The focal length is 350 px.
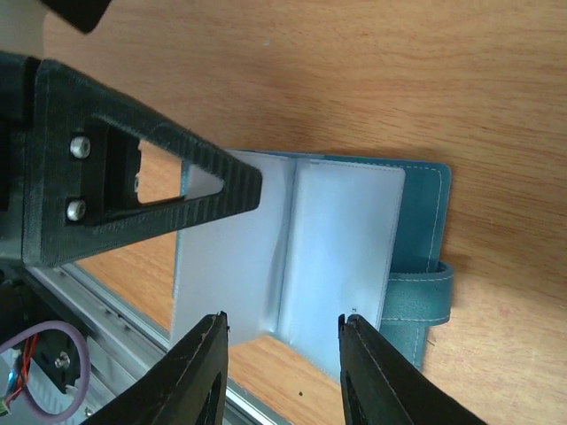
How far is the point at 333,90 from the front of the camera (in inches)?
6.87

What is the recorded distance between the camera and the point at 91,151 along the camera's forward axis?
0.384 feet

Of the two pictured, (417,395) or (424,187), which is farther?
(424,187)

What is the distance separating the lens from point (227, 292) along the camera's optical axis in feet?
0.561

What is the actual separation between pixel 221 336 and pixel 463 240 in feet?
0.361

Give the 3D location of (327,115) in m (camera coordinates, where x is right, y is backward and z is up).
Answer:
(0.024, -0.177, 0.048)

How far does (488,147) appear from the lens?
0.458 ft

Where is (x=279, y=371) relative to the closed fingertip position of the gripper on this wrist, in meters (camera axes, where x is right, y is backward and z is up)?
(-0.001, -0.103, -0.059)

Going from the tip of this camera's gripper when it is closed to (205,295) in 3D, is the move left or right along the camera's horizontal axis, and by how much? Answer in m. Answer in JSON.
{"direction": "left", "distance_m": 0.036}

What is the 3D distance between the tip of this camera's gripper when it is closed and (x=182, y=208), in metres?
0.059

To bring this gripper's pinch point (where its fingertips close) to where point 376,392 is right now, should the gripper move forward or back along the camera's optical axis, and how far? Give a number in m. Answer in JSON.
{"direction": "back", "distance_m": 0.028}

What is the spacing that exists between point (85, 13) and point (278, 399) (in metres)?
0.213

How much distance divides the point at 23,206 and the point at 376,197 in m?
0.124

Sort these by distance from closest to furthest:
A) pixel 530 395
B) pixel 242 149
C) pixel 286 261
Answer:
pixel 530 395 → pixel 286 261 → pixel 242 149

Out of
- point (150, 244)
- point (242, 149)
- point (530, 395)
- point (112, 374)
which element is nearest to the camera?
point (530, 395)

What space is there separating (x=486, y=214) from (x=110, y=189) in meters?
0.159

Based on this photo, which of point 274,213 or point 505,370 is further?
point 274,213

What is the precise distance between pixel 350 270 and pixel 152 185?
0.543ft

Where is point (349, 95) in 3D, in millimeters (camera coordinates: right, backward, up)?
(34, -170, 56)

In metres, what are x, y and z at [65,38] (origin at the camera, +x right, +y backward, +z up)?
(-0.194, -0.309, 0.154)

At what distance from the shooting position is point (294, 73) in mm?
186

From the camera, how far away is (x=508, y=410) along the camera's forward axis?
0.457ft

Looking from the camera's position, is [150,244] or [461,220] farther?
[150,244]

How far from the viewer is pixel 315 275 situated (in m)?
0.166

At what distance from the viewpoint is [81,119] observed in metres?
0.109

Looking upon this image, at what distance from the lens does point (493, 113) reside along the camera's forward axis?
138mm

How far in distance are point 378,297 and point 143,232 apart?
0.092 meters
